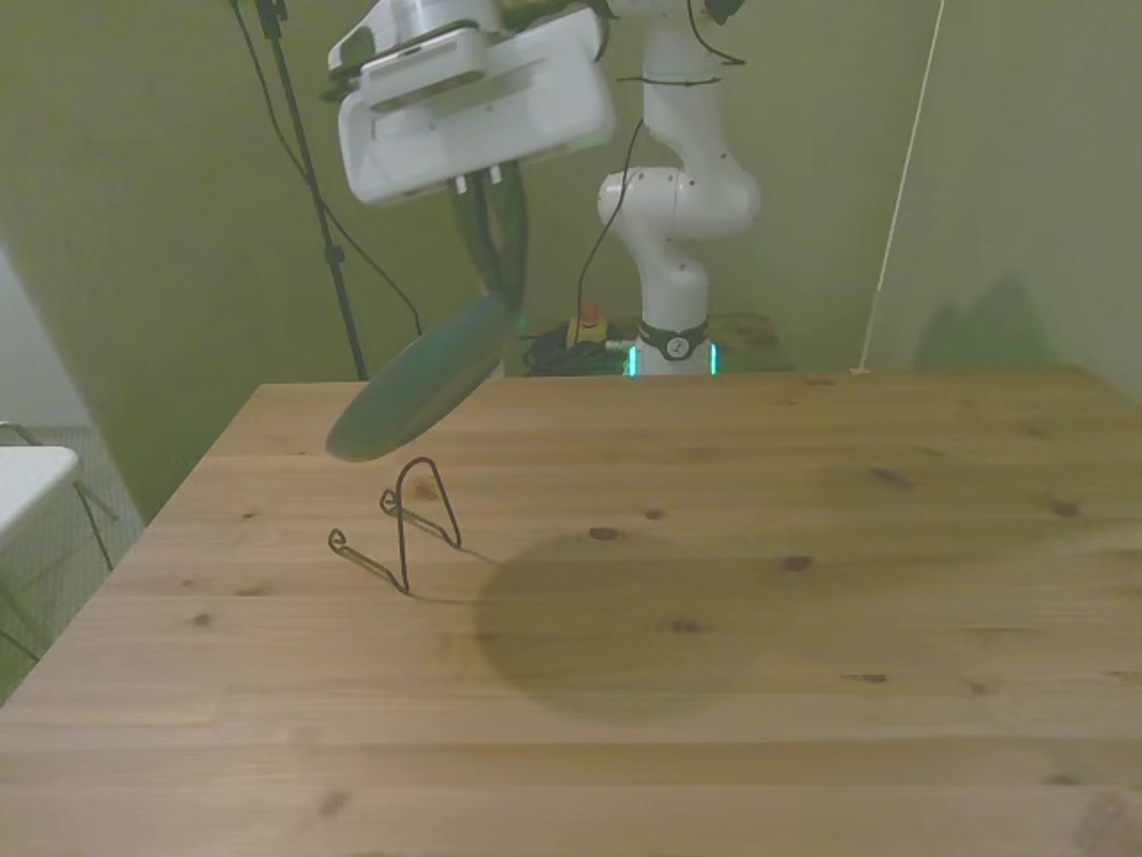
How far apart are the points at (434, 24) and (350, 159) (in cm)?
11.5
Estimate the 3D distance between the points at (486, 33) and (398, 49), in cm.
6.0
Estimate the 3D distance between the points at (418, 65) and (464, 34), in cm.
4.1
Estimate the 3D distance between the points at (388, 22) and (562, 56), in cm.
11.9
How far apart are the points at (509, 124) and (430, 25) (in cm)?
7.6
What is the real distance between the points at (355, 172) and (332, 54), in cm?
7.7
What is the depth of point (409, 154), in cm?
50.0
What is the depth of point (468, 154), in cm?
48.7
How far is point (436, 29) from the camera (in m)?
0.451
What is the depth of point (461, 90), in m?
0.481
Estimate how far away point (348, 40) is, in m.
0.481
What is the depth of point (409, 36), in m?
0.459
